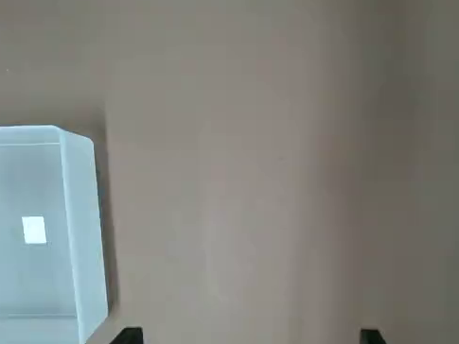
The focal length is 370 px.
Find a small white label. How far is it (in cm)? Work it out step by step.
Location: (33, 230)
Opposite edges: (33, 216), (35, 244)
Size in the image = sqrt((35 - 33)^2 + (244 - 216)^2) = 28 px
True size: about 4.6 cm
Depth = focal length * true size / size in the image = 370 * 4.6 / 28 = 60.8 cm
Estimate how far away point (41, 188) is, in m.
0.601
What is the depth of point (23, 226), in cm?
61.1
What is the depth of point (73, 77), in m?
0.578
